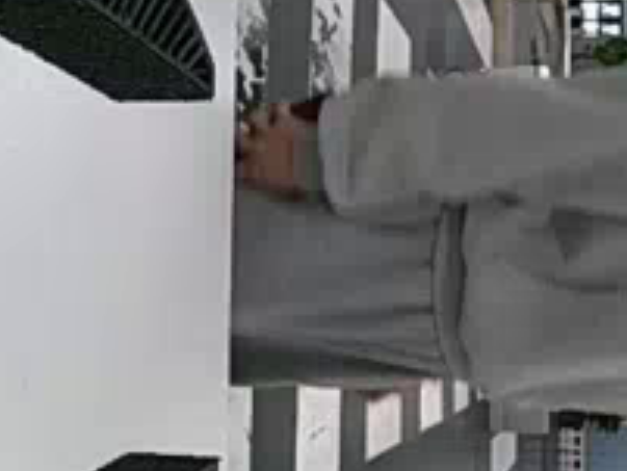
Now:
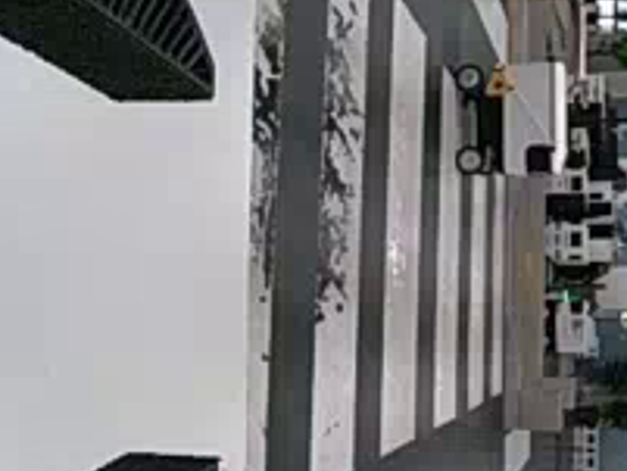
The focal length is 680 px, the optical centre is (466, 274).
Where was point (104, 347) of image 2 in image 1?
[84, 354]
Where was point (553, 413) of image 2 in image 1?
[539, 415]
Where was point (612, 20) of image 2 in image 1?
[597, 23]
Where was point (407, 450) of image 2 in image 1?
[393, 454]
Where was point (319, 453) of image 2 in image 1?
[305, 458]
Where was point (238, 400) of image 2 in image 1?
[221, 406]
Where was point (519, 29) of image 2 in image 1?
[503, 33]
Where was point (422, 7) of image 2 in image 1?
[406, 10]
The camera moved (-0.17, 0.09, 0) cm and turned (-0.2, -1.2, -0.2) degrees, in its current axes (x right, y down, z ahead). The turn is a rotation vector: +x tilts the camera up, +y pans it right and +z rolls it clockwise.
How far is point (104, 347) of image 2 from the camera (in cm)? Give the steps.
Match in image 1: (84, 354)
Lens distortion: small
Corrected for the turn = (84, 354) rotated by (0.2, 1.2, 0.2) degrees = (102, 349)
Disparity in x = 102 - 104 = -2 px, too small to triangulate
Depth: about 42.6 cm
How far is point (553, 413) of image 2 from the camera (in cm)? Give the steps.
Match in image 1: (539, 415)
Lens distortion: small
Corrected for the turn = (539, 415) rotated by (0.2, 1.2, 0.2) degrees = (553, 413)
Disparity in x = 553 - 553 = 0 px, too small to triangulate
Depth: about 667.4 cm
